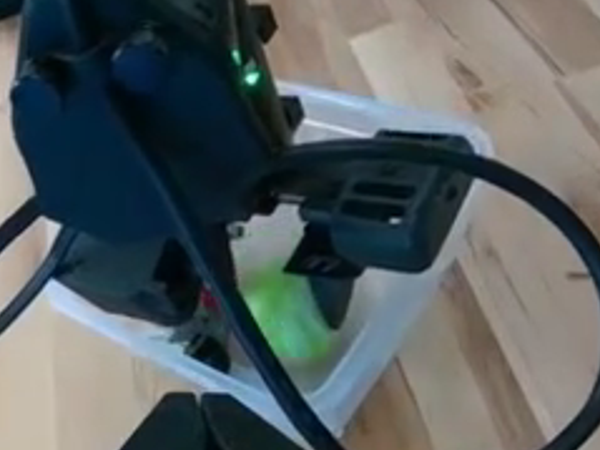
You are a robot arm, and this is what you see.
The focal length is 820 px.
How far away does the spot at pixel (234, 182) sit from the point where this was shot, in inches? About 10.1 inches
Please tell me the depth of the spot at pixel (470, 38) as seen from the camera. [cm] About 53.5 centimeters
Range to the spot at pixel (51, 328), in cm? About 43.5 centimeters
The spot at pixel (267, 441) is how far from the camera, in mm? About 88 millimeters
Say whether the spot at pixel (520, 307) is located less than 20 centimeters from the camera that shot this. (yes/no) No
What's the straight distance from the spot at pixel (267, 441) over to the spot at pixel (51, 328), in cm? About 37.4 centimeters
